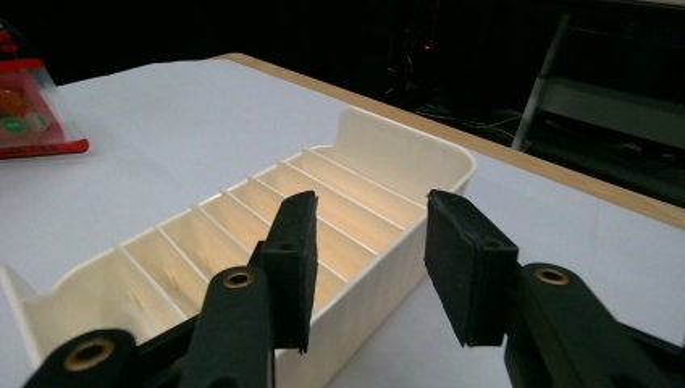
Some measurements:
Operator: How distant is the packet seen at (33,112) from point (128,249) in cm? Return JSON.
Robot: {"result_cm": 23.9}
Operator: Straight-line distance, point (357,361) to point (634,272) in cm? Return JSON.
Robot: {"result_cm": 23.8}
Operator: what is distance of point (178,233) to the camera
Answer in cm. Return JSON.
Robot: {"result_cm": 23.4}
